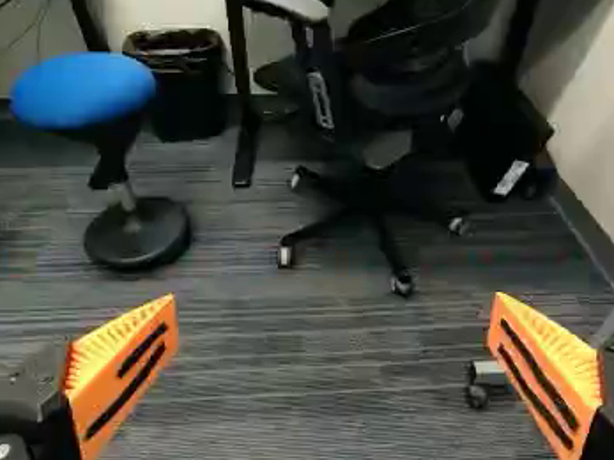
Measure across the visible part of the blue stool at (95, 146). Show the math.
Actual span ≈ 59.9 cm
Endpoints: (72, 53), (126, 269)
Apparent span = sqrt((126 - 72)^2 + (269 - 53)^2) = 223 px
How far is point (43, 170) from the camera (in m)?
1.689
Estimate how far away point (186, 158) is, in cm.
177.4
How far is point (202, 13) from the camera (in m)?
1.771
